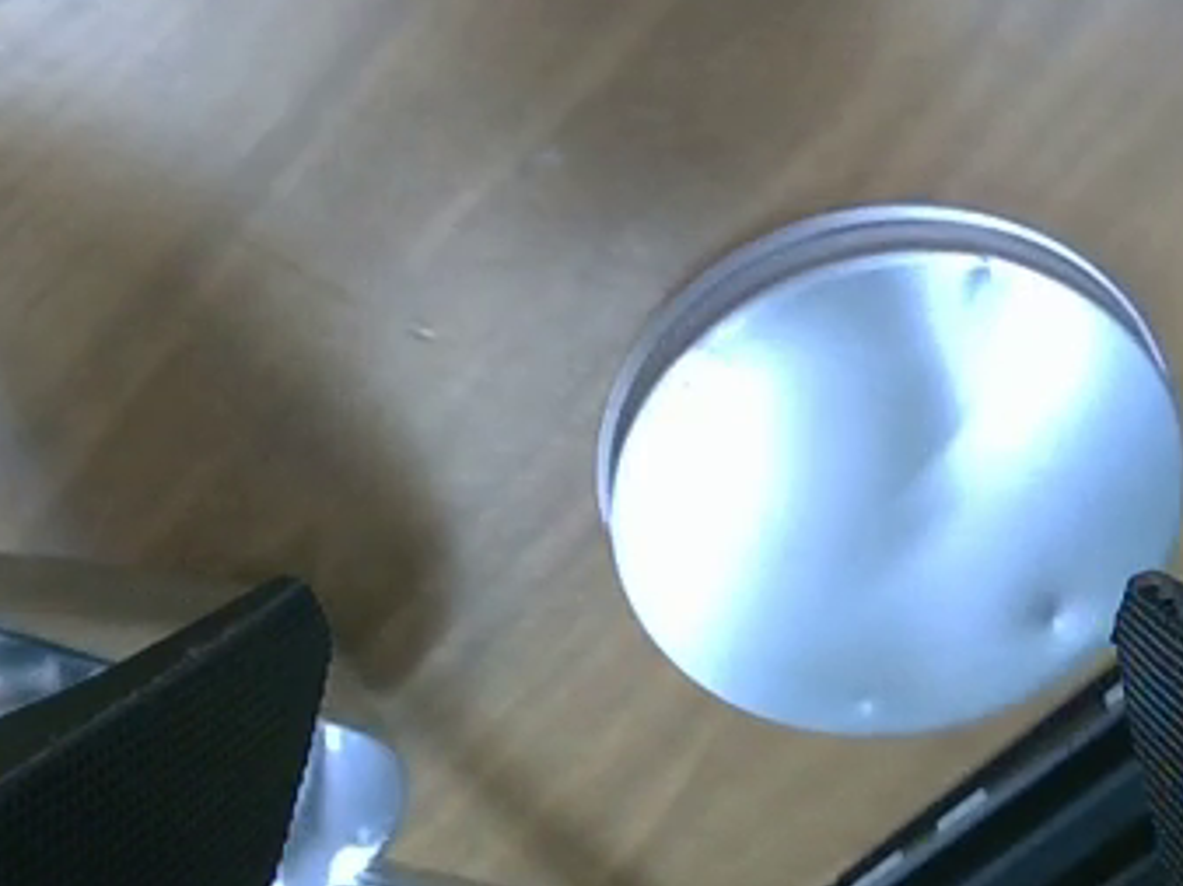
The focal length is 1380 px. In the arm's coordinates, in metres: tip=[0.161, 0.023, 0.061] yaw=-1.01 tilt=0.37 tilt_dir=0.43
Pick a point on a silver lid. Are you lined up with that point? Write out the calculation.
Silver lid: pixel (894, 457)
Spot straight below the gripper: (707, 432)
Gap right in the picture ≈ 0.025 m
Gap up in the picture ≈ -0.005 m
Picture right, in the arm's axes = (cos(yaw), sin(yaw)) = (cos(-1.01), sin(-1.01)) = (0.532, -0.847)
Picture up, in the arm's axes = (-sin(yaw), cos(yaw)) = (0.847, 0.532)
Move = gap right * picture right + gap up * picture up = 0.025 * (0.532, -0.847) + (-0.005) * (0.847, 0.532) = (0.009, -0.024) m
Target = tip + move = (0.161, 0.023) + (0.009, -0.024) = (0.170, -0.001) m
Length of the move = sqrt(0.009^2 + (-0.024)^2) = 0.026 m
Lined up (within 0.02 m)? 0.026 >= 0.02, so no
